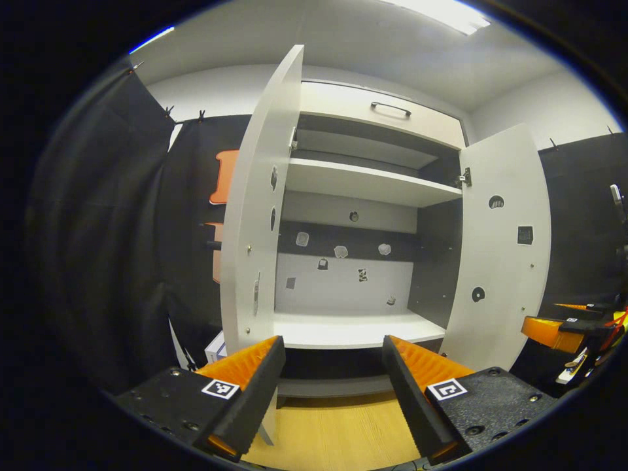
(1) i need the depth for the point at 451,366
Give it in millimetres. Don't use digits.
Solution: seventy-four millimetres
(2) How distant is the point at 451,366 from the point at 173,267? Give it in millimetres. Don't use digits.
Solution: one thousand seventy-eight millimetres
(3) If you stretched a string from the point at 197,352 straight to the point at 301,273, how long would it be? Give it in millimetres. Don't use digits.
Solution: eight hundred forty-one millimetres
